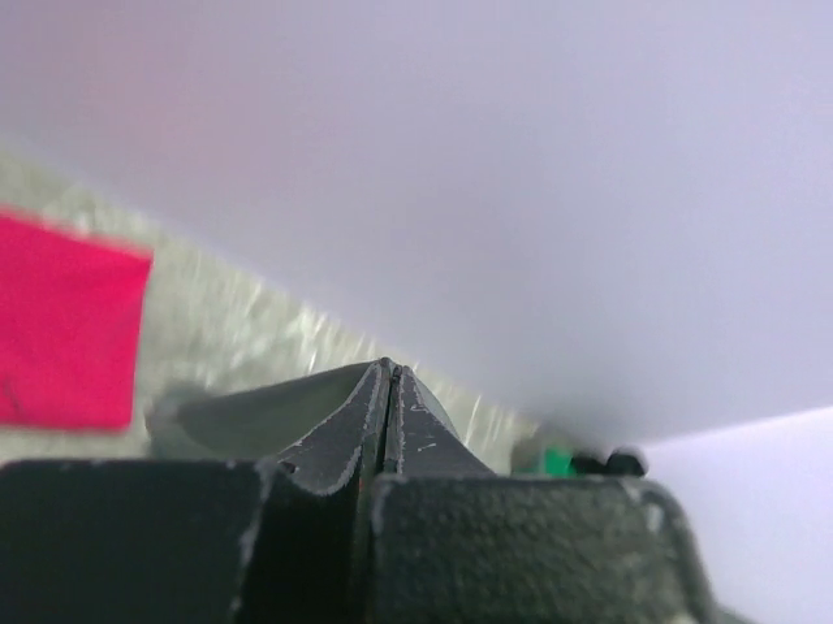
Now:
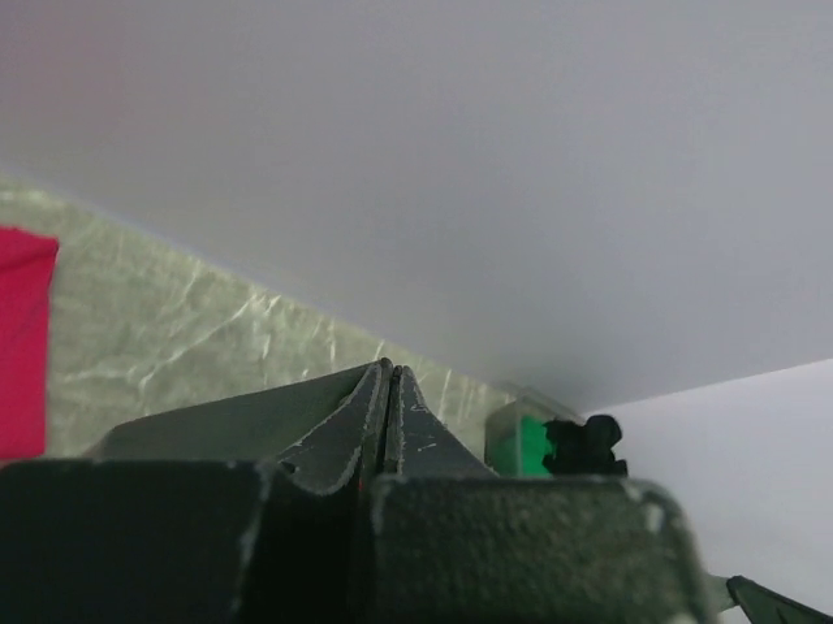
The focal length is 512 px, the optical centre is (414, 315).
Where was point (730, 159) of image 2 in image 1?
[718, 198]
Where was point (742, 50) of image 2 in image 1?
[712, 107]
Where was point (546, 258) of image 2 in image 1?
[562, 286]
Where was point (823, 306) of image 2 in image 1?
[832, 339]
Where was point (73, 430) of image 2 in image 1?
[152, 416]
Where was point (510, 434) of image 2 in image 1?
[534, 463]
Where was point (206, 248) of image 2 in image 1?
[266, 273]
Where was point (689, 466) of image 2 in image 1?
[714, 501]
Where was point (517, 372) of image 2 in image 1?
[542, 401]
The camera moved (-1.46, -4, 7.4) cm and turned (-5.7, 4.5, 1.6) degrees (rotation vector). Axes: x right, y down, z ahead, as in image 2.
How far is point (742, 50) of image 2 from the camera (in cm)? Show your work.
Match in image 1: (712, 107)
Lens distortion: small
With the camera's turn undone = (712, 107) rotated by (5.7, -4.5, -1.6) degrees = (666, 47)
Shift in x = 666 - 742 = -76 px
Pixels from centre = 666 - 414 = 252 px
Depth = (focal length * move right - pixels from centre * move ahead) / shift = (512 * (-1.46) - 252 * 7.4) / (-76) = (-747.52 - 1864.8) / (-76) = -2612.32 / (-76) = 34.4 cm
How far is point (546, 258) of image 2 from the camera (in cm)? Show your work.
Match in image 1: (562, 286)
Lens distortion: small
With the camera's turn undone = (562, 286) rotated by (5.7, -4.5, -1.6) degrees = (519, 232)
Shift in x = 519 - 546 = -27 px
Pixels from centre = 519 - 414 = 105 px
Depth = (focal length * move right - pixels from centre * move ahead) / shift = (512 * (-1.46) - 105 * 7.4) / (-27) = (-747.52 - 777) / (-27) = -1524.52 / (-27) = 56.5 cm
